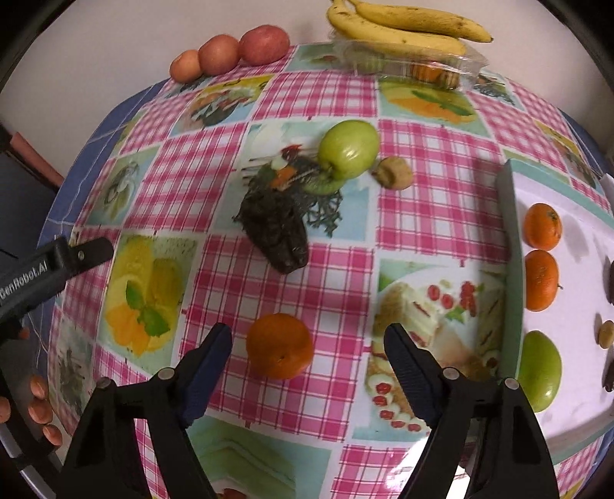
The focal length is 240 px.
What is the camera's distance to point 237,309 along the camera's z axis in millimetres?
145

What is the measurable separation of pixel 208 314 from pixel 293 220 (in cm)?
8.4

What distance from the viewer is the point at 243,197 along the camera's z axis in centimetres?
17.2

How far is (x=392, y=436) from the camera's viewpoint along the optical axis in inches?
4.11

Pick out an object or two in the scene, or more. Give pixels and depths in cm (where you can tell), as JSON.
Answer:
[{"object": "dark wrinkled fruit", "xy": [277, 230], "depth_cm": 13.0}, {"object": "loose orange", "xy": [279, 345], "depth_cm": 10.9}, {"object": "small brown fruit", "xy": [394, 172], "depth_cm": 13.6}, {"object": "green apple", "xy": [347, 148], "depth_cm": 13.2}, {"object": "white tray", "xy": [512, 245]}]

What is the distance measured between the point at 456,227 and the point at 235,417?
0.632 feet

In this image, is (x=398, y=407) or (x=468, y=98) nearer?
(x=398, y=407)

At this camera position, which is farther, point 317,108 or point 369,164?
point 317,108

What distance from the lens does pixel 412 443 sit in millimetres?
100

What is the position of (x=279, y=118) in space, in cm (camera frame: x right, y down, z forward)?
(-2.4, -13.7, 19.0)

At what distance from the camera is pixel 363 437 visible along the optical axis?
0.11 metres

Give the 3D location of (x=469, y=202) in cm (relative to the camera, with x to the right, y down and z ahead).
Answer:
(12.2, -4.5, 14.0)

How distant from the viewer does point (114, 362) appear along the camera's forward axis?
0.15 meters

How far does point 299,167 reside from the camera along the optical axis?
0.564 ft

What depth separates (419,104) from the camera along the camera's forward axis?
17.2 cm

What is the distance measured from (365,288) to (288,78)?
259 millimetres

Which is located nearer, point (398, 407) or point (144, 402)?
point (144, 402)

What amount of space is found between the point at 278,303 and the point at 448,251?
114mm
